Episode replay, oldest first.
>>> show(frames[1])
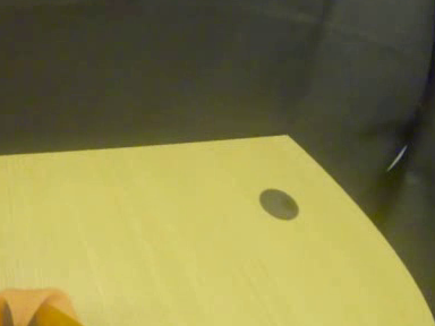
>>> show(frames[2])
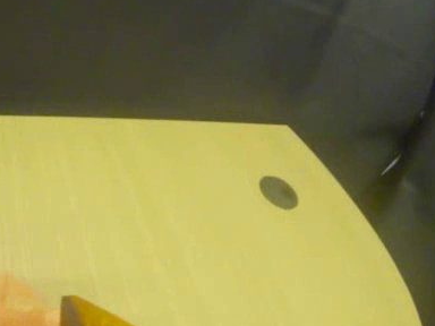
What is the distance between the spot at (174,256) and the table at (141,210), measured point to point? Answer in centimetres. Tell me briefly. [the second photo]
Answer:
Around 5 cm.
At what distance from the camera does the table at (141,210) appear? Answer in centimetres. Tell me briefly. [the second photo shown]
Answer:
About 30 cm from the camera.
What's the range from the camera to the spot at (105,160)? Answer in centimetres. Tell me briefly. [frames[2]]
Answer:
Maybe 33 cm.
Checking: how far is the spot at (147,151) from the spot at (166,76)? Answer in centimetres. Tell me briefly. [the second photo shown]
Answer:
Around 11 cm.
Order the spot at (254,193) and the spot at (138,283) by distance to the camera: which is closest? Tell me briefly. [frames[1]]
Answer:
The spot at (138,283) is closer.
